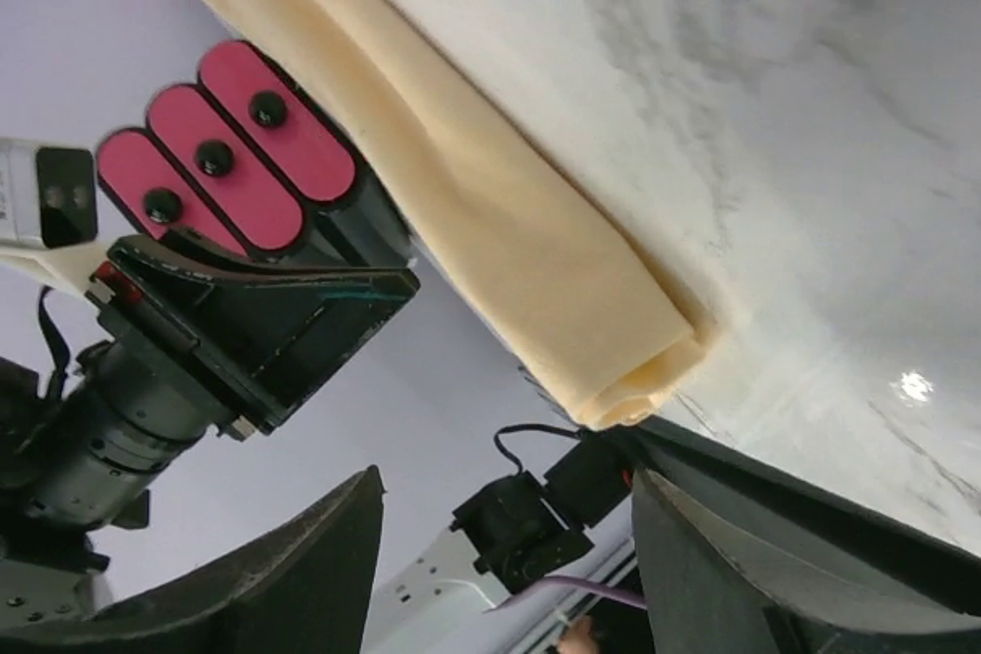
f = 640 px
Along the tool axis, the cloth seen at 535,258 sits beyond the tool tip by 7.6 centimeters.
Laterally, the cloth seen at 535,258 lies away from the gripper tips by 0.9 centimeters right.
